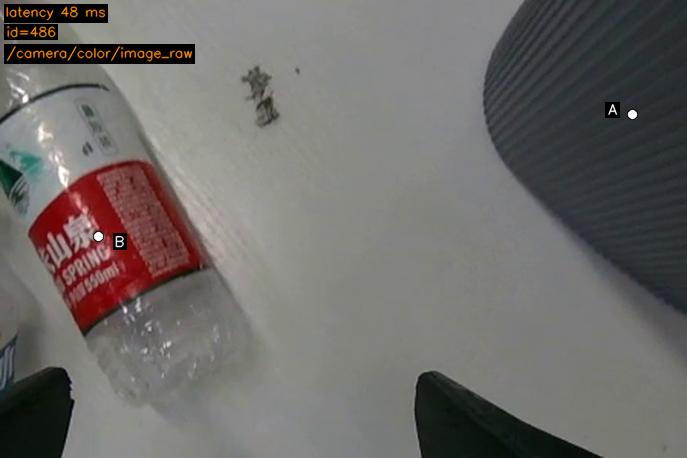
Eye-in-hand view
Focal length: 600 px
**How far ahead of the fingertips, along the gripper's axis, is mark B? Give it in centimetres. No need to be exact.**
9 centimetres

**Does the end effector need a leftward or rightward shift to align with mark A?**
Right

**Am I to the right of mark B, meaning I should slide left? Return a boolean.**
True

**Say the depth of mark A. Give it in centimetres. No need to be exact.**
19 centimetres

